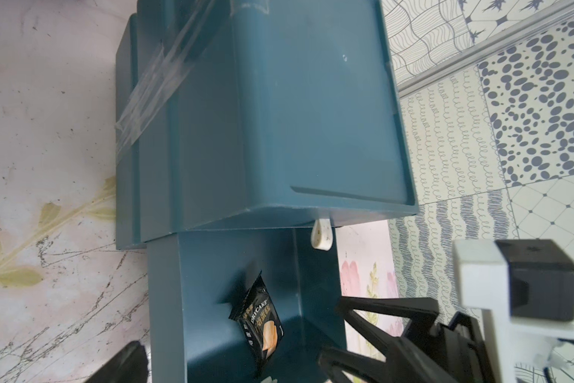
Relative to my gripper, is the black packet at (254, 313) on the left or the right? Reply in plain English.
Easy: left.
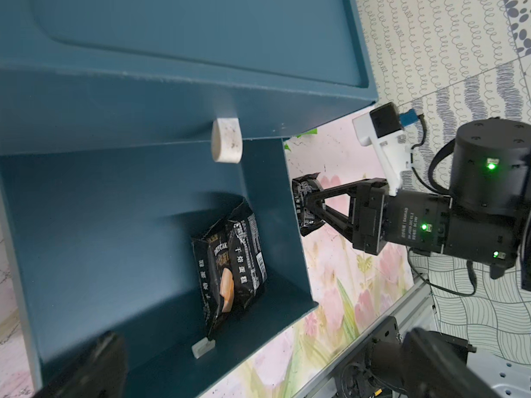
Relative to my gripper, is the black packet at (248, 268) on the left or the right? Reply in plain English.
Easy: left.
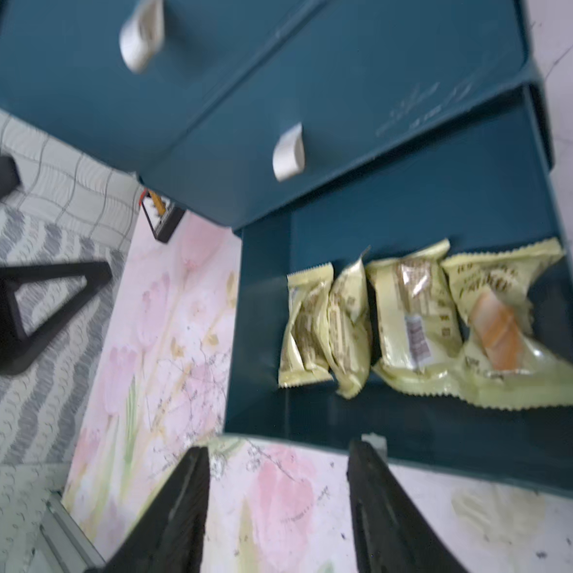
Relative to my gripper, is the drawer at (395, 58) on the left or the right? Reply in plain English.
Easy: right.
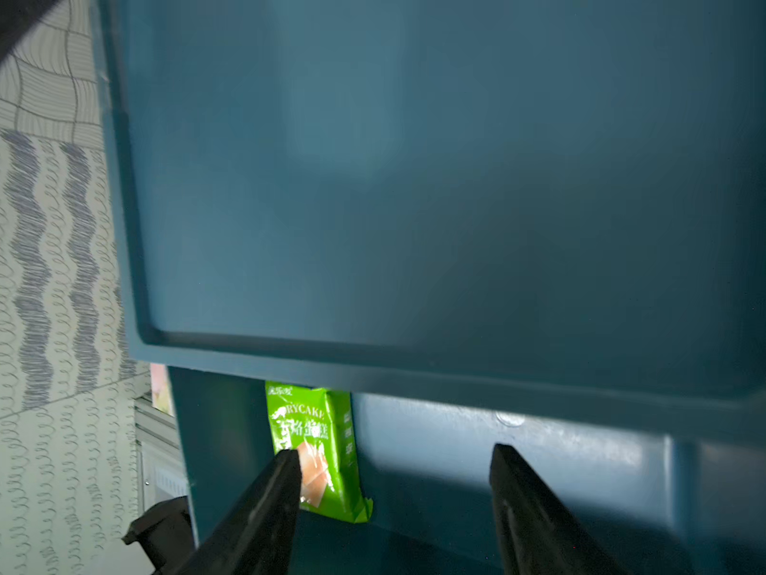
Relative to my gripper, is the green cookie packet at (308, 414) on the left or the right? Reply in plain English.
Easy: left.
